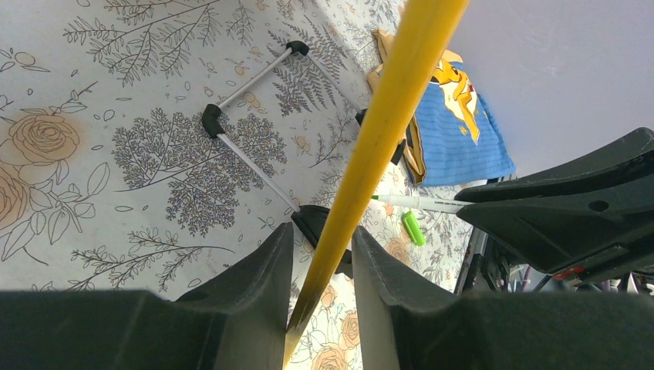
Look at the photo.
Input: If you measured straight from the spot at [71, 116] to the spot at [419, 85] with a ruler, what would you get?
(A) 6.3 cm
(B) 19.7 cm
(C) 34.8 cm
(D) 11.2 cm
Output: B
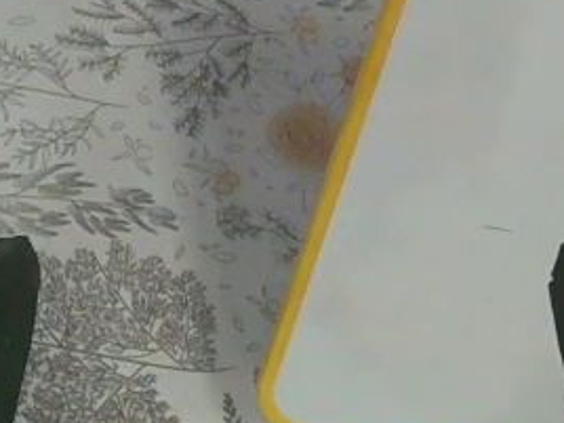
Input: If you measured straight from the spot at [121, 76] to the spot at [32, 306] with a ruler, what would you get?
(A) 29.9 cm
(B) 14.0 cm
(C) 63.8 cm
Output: A
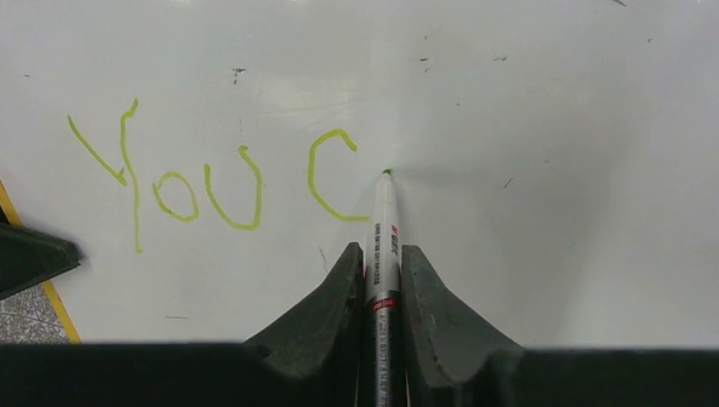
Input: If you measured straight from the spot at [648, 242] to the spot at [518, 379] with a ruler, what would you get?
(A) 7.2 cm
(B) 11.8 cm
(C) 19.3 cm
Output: C
